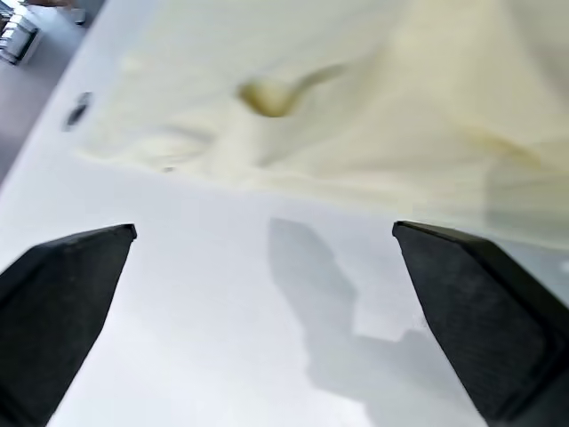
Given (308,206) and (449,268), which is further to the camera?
(308,206)

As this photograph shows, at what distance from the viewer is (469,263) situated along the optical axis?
0.205 feet

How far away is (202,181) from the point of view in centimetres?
19.7

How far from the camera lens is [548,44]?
0.362ft

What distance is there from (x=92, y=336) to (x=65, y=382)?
13 millimetres

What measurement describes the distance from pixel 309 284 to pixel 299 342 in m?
0.027

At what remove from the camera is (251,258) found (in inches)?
6.15

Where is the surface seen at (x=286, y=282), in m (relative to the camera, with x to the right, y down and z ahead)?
(0.002, 0.030, 0.140)

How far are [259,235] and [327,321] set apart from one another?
62 mm

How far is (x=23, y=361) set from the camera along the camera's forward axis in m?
0.054

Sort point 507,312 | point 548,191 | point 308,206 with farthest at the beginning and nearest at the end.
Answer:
1. point 308,206
2. point 548,191
3. point 507,312

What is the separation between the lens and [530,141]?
10.3 cm

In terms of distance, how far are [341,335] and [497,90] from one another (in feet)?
0.412

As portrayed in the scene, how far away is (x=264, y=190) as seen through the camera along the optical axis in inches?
6.49

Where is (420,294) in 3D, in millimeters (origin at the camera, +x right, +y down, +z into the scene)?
(43, 22, 83)

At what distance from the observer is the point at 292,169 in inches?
6.17

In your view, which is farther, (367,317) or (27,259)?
(367,317)

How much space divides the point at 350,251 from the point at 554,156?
0.271ft

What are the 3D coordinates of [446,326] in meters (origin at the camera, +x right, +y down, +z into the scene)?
(0.044, 0.027, 0.072)

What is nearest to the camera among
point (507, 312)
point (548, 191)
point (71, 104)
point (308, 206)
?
point (507, 312)

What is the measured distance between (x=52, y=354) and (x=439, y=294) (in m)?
0.098

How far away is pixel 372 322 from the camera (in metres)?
0.113

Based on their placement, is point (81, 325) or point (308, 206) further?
point (308, 206)
